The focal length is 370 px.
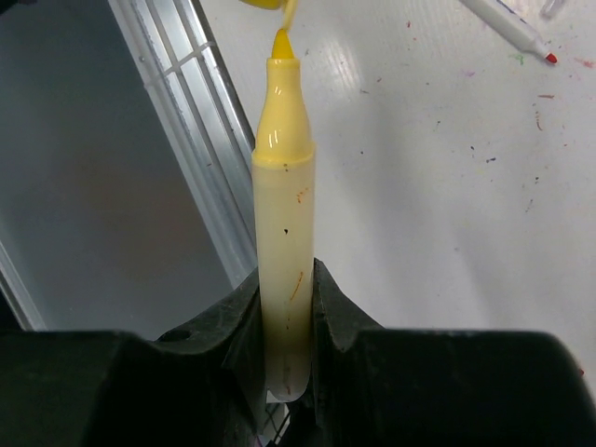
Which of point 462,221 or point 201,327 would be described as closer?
point 201,327

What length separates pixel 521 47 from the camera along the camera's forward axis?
23.8cm

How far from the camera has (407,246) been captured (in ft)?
1.03

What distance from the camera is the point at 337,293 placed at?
10.4 cm

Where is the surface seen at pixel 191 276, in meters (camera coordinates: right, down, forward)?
(-0.133, 0.064, 0.428)

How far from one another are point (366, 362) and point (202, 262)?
15.83 inches

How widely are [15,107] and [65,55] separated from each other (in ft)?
0.42

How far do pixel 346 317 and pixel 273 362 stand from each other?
3.3 centimetres

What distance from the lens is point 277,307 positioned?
0.317ft

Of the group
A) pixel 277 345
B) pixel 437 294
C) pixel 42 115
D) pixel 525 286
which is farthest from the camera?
pixel 42 115

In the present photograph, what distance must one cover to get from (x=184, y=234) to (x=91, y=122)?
16.9 cm

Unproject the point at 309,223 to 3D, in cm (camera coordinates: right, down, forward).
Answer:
(0.1, 0.0, 8.8)

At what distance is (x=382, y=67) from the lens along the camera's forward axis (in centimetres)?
27.8

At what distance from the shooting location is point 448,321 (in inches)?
12.53

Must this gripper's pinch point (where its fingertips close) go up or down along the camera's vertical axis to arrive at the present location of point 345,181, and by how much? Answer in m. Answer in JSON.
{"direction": "up", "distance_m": 0.054}

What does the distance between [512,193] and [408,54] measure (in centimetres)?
12.8

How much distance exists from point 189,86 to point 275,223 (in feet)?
1.03

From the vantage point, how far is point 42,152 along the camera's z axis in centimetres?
47.1

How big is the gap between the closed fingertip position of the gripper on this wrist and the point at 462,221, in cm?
19.1

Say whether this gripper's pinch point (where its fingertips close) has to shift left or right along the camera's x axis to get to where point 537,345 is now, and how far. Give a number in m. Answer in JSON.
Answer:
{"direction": "right", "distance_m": 0.027}

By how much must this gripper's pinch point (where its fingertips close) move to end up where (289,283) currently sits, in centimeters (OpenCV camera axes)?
(0.1, -0.3, -5.7)

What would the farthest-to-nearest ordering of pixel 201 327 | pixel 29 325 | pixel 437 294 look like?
1. pixel 29 325
2. pixel 437 294
3. pixel 201 327

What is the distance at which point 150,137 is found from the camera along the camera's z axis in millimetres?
389

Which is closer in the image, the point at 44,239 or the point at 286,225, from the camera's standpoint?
the point at 286,225

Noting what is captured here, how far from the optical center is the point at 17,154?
494 mm

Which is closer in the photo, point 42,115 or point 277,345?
point 277,345

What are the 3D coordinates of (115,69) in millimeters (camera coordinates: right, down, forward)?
(-199, -160, 380)
